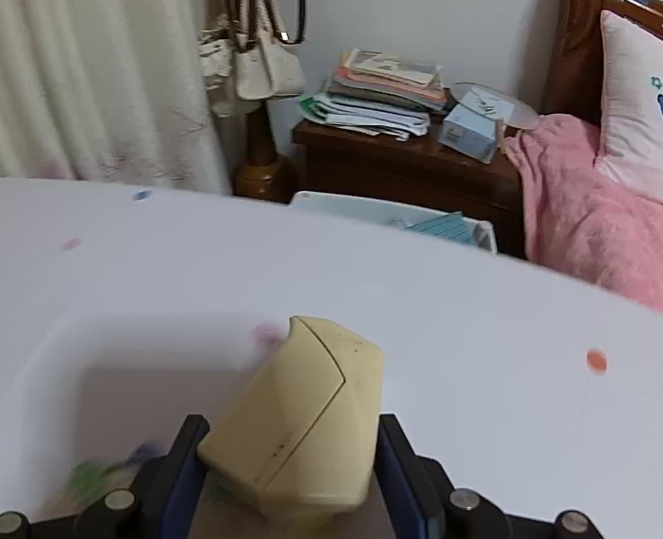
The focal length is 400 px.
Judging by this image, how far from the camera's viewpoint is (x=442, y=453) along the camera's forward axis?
0.126 meters

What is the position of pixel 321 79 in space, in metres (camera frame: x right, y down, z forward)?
(-0.015, -0.500, 0.949)

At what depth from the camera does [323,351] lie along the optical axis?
11.6 centimetres

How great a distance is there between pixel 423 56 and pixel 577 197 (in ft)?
1.820

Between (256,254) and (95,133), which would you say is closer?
(256,254)

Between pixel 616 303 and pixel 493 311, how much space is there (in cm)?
8.8

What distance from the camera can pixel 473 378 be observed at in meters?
0.149

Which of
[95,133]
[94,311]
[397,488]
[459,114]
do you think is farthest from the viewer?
[459,114]

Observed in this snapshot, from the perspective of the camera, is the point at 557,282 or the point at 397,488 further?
the point at 557,282

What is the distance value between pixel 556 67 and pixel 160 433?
99.8cm

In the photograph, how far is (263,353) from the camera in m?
0.156

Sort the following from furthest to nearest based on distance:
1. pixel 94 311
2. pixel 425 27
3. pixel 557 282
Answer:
pixel 425 27
pixel 557 282
pixel 94 311

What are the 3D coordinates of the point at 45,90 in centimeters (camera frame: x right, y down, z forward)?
(-35.0, -24.5, 36.7)

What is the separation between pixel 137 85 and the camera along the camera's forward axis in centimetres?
47.8

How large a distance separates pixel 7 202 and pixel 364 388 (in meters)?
0.344

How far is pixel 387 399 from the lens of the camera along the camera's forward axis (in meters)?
0.142

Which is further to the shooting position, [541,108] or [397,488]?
[541,108]

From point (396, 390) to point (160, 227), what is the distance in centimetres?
16.2

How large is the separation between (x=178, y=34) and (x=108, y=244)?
45.4 centimetres

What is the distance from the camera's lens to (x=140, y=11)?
1.386ft

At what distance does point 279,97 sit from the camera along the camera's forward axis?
2.363ft

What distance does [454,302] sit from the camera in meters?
0.178

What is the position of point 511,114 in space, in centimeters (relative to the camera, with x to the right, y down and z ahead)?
(37.7, -33.2, 72.0)
